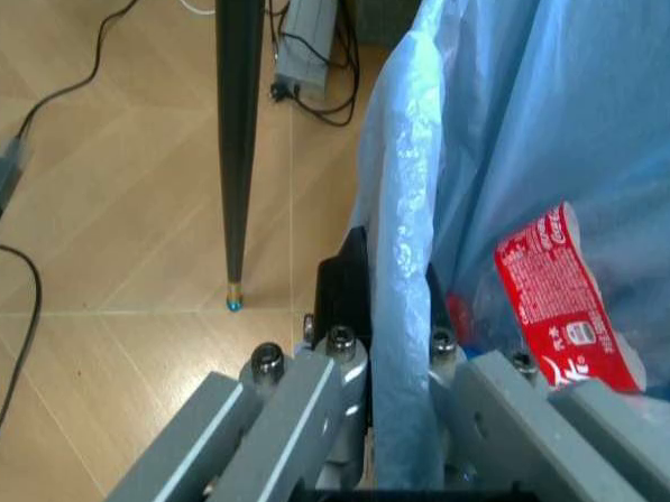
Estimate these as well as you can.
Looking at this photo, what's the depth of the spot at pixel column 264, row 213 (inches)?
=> About 34.1 inches from the camera.
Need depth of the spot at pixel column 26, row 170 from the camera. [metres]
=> 0.820 metres.
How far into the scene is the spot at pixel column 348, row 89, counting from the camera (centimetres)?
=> Close to 101.6 centimetres.
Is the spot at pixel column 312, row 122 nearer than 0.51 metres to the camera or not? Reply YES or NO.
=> NO
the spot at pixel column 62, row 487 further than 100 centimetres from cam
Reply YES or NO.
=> NO
